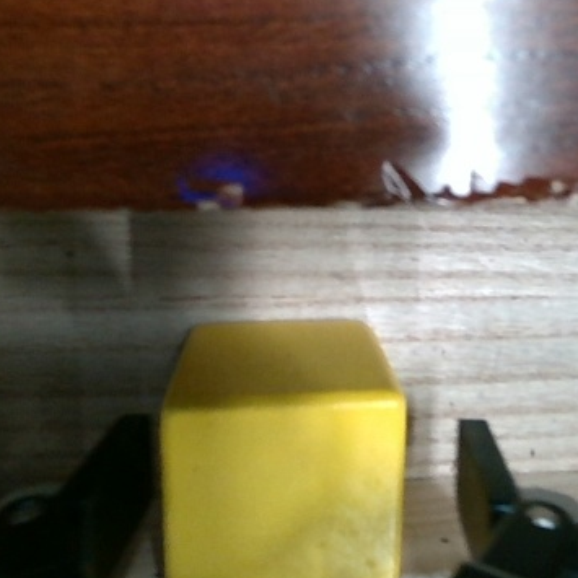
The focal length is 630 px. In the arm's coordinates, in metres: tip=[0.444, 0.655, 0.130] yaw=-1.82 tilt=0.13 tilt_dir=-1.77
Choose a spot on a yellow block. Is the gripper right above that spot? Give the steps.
Yellow block: pixel (284, 474)
Going straight down, the gripper lands at: (309, 443)
Error right in the picture ≈ -0.008 m
Error up in the picture ≈ 0.011 m (measured parallel to the ground, though from here the point appears below the landing spot)
Picture right, in the arm's axes = (cos(yaw), sin(yaw)) = (cos(-1.82), sin(-1.82)) = (-0.247, -0.969)
Picture up, in the arm's axes = (-sin(yaw), cos(yaw)) = (0.969, -0.247)
Move = error right * picture right + error up * picture up = -0.008 * (-0.247, -0.969) + 0.011 * (0.969, -0.247) = (0.013, 0.005) m
Target = tip + move = (0.444, 0.655) + (0.013, 0.005) = (0.457, 0.660) m
Distance to move = sqrt(0.013^2 + 0.005^2) = 0.014 m
Lined up (within 0.02 m)? 0.014 < 0.02, so yes
